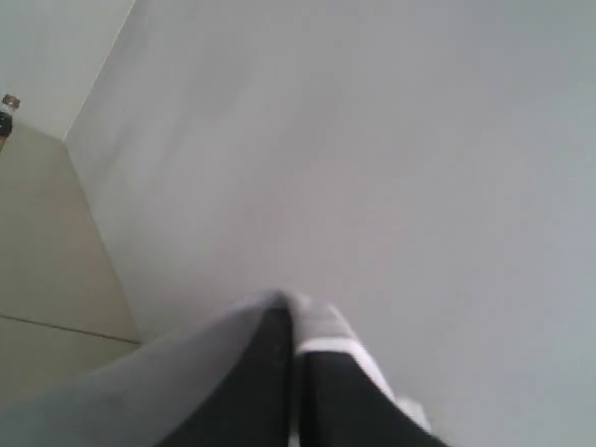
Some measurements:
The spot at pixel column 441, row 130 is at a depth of 0.584 meters.
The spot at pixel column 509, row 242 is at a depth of 0.500 meters.
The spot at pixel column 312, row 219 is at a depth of 0.710 meters.
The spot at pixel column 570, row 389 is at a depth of 0.436 meters.
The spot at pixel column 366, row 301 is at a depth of 0.610 meters.
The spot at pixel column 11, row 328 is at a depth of 0.877 meters.
